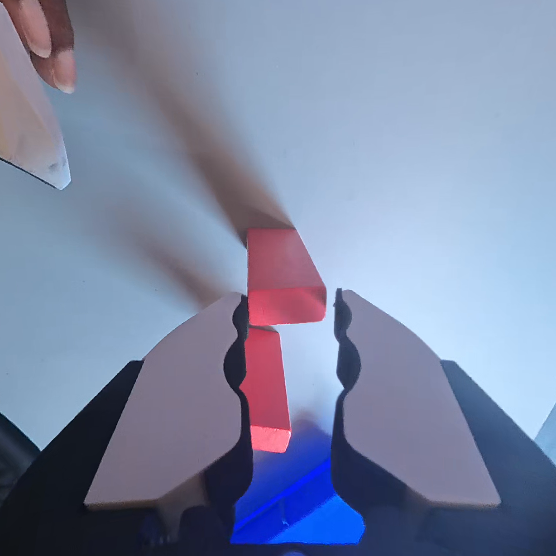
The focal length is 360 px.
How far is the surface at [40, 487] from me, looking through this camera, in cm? Roughly 6.2 cm from the viewpoint.
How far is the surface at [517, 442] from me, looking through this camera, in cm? Roughly 6.7 cm from the viewpoint.
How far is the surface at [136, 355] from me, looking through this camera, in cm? Roughly 24.3 cm from the viewpoint.
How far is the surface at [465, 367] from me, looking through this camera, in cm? Roughly 26.0 cm from the viewpoint.
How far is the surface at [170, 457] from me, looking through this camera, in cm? Roughly 6.7 cm from the viewpoint.
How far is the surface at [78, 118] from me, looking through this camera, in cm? Roughly 19.4 cm from the viewpoint.
